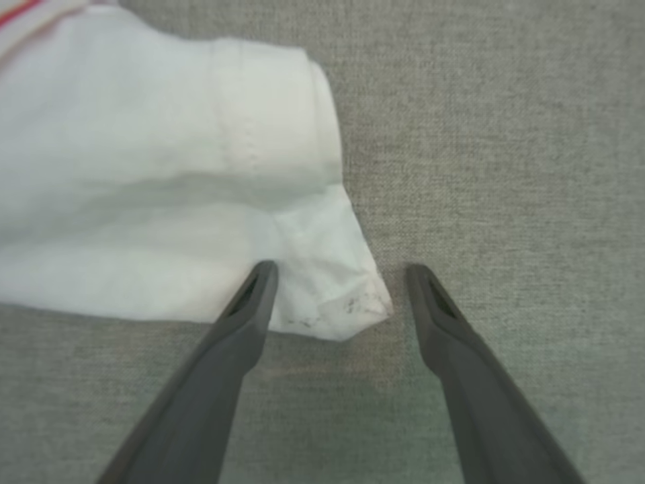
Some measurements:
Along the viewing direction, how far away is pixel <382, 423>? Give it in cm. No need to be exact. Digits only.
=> 10
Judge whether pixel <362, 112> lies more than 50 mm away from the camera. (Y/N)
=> Y
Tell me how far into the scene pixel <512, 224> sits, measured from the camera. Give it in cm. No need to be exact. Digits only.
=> 10
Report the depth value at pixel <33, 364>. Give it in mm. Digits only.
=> 97
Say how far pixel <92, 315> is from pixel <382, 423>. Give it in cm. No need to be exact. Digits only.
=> 9
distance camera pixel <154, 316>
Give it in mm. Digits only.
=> 95
